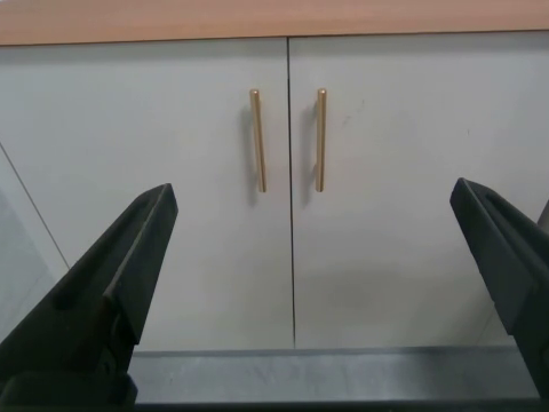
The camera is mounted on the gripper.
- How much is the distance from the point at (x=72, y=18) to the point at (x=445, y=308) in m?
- 0.690 meters
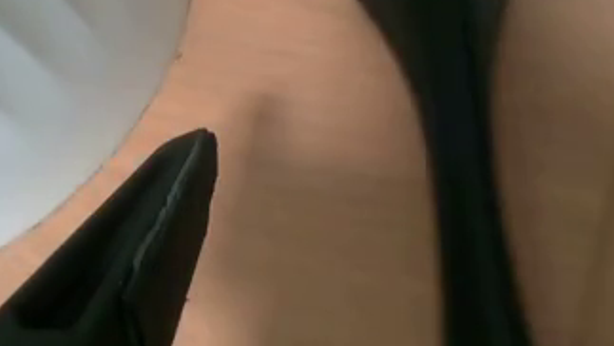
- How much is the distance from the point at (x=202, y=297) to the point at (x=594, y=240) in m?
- 0.099 meters
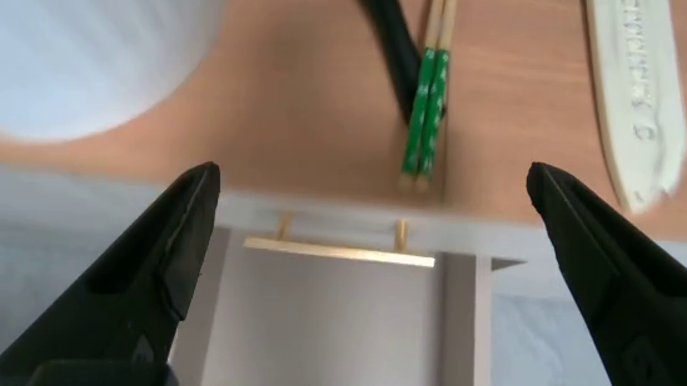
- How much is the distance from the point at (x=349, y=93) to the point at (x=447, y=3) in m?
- 0.092 meters
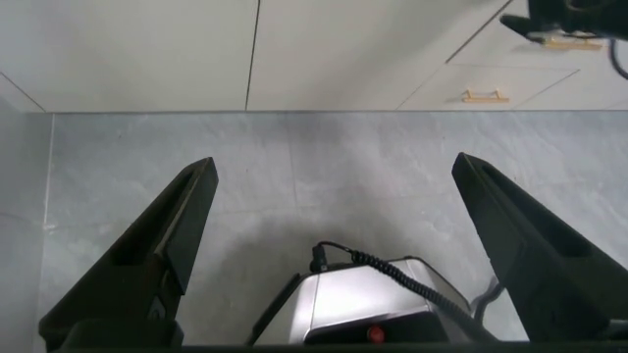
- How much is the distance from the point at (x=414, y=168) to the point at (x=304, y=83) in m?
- 0.456 meters
